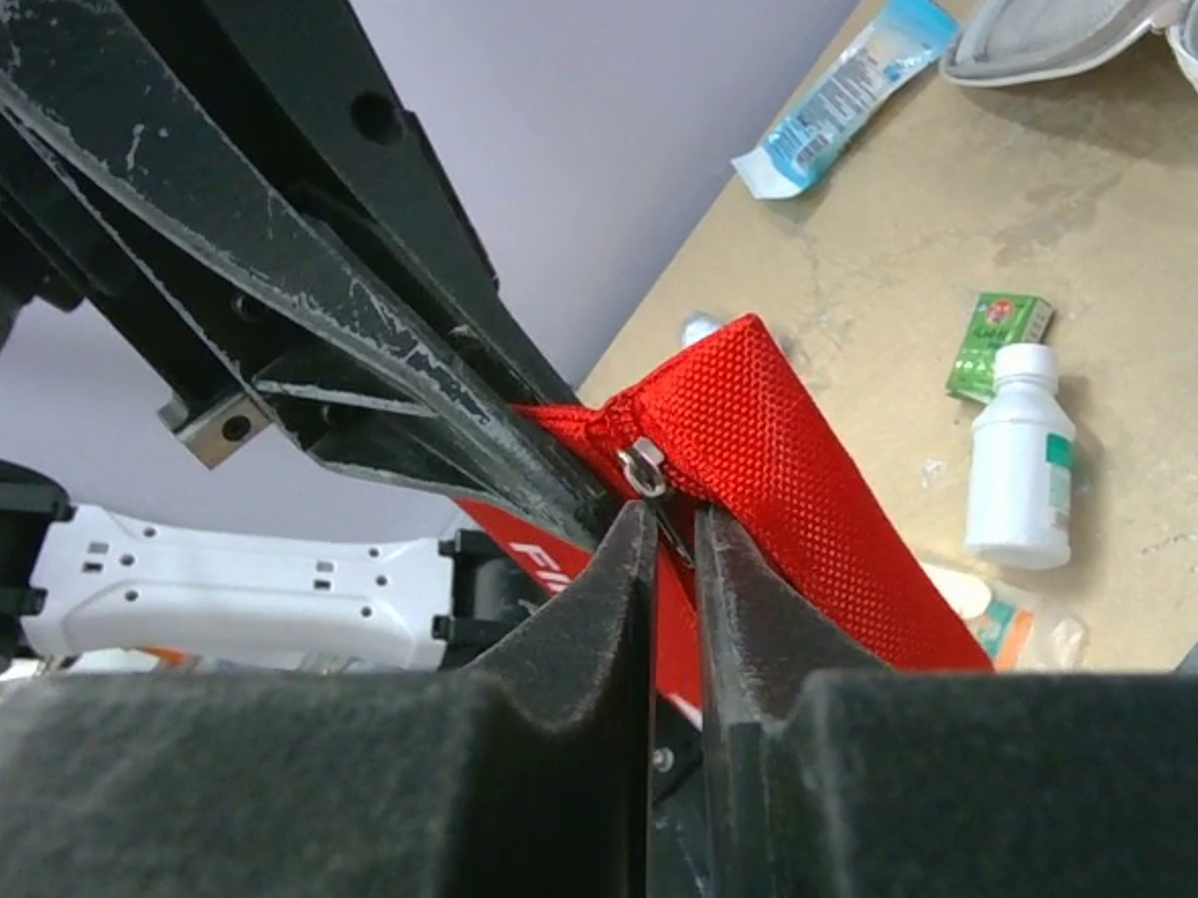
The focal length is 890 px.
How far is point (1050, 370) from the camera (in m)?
0.409
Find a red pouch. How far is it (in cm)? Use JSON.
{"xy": [758, 460], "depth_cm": 13.8}
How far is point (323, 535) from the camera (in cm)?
79.5
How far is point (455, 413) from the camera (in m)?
0.145
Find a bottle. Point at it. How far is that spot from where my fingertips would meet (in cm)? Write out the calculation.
Where the fingertips would meet: pixel (679, 515), depth ≈ 15.0 cm
Bottle: pixel (1022, 429), depth ≈ 39.3 cm
Forward = object depth − fingertip depth = 39.3 − 15.0 = 24.3 cm
Right of the fingertips ≈ 15.0 cm
Down from the fingertips ≈ -1.3 cm
Straight-line distance = √(forward² + right² + down²) = √(24.3² + 15.0² + (-1.3)²) = 28.6 cm
